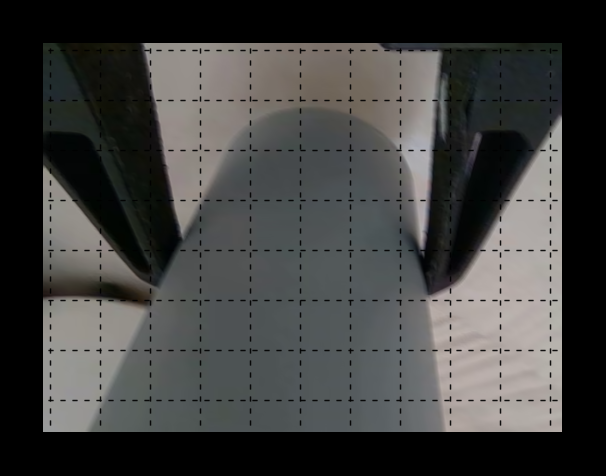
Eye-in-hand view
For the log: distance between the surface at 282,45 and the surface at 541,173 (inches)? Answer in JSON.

{"value_in": 4.4}

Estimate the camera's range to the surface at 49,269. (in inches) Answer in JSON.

{"value_in": 11.6}

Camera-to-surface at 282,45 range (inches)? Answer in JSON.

{"value_in": 6.8}

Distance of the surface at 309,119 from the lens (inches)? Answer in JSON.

{"value_in": 5.3}

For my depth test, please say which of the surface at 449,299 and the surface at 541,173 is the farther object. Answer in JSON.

{"value": "surface at 449,299"}

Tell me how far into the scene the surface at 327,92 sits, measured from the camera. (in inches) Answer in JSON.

{"value_in": 7.1}

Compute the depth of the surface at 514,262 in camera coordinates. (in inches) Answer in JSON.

{"value_in": 8.8}

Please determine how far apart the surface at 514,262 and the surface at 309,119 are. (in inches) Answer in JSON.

{"value_in": 5.5}

